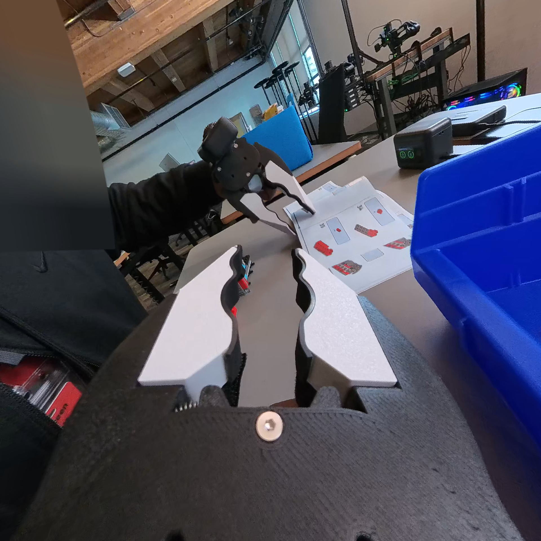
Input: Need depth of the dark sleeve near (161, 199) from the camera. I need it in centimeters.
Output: 42.1 cm
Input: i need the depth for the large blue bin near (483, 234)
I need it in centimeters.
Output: 14.6 cm
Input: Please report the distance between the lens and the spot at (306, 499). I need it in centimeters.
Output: 4.1 cm
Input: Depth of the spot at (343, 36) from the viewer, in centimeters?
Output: 368.2 cm
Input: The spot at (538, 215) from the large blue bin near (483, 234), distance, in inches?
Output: 1.1 in
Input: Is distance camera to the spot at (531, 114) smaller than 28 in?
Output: yes
